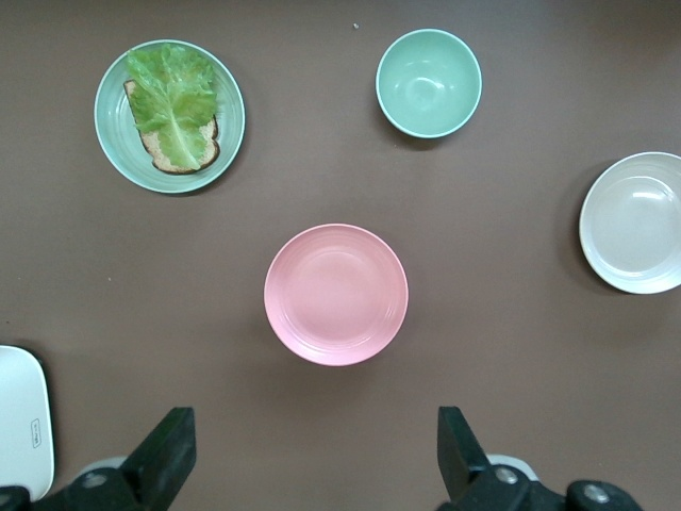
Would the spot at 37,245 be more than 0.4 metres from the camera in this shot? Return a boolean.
True

